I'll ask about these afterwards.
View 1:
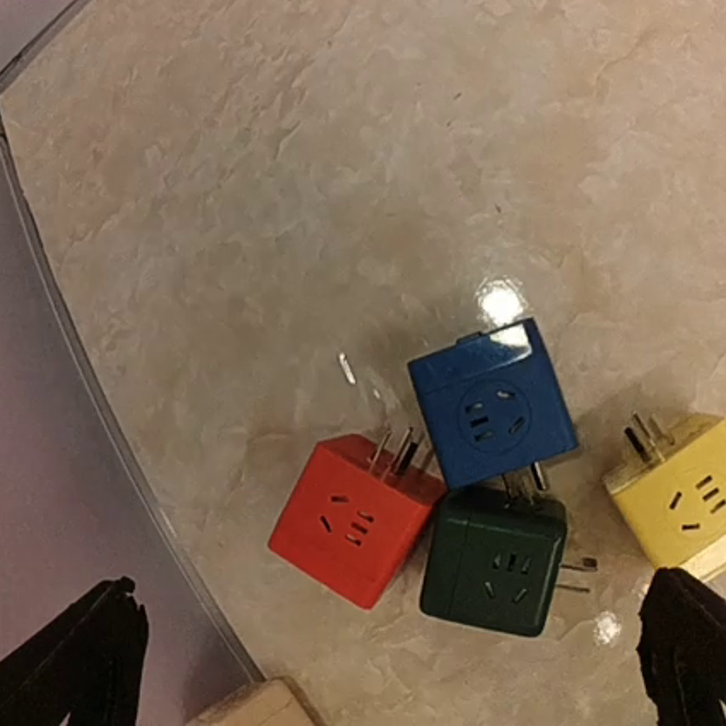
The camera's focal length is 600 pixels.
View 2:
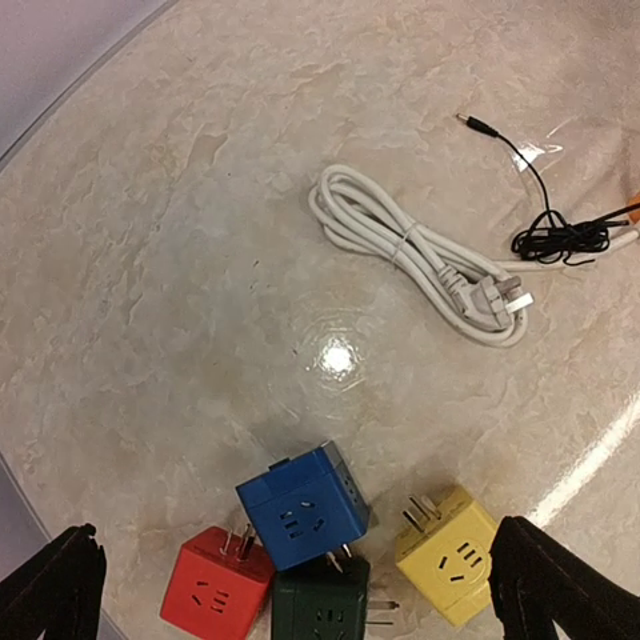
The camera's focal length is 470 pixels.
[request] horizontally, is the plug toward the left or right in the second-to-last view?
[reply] Right.
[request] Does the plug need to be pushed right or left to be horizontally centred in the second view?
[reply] Right.
